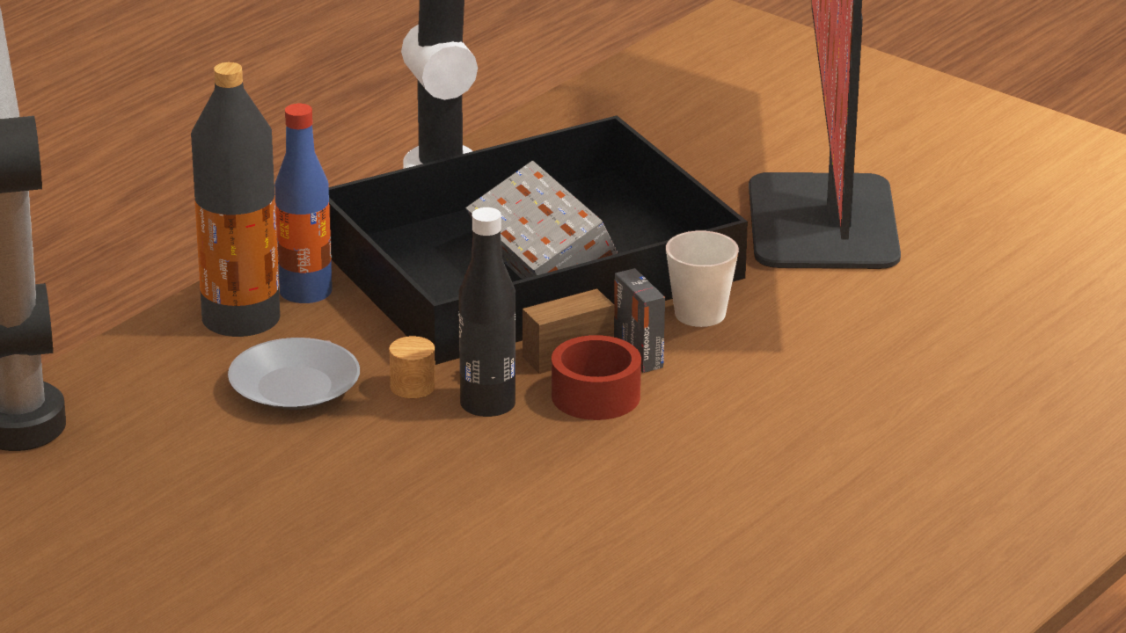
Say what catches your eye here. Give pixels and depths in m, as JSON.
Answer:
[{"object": "box", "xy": [544, 224], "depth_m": 3.706}]

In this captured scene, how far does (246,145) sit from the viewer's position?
3.530 metres

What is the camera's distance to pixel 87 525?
3323 mm

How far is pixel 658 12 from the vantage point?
19.739 ft

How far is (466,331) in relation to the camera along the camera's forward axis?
136.24 inches

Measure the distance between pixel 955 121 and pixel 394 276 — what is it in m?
0.848

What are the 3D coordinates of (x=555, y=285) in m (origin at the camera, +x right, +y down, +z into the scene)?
(-0.008, -0.035, 3.627)

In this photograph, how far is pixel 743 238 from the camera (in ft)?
12.247

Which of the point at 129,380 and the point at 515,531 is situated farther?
the point at 129,380

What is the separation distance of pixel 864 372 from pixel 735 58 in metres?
0.784

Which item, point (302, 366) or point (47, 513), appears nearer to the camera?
point (47, 513)

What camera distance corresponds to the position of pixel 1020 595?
10.586 ft

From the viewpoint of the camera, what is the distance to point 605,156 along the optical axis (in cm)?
396.2

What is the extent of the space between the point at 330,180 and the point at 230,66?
1923mm

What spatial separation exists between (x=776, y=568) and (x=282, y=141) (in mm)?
2467

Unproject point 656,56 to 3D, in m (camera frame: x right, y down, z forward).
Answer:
(0.122, -0.338, 4.257)

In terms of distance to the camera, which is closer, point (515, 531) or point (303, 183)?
point (515, 531)

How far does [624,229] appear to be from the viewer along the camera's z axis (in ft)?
12.647
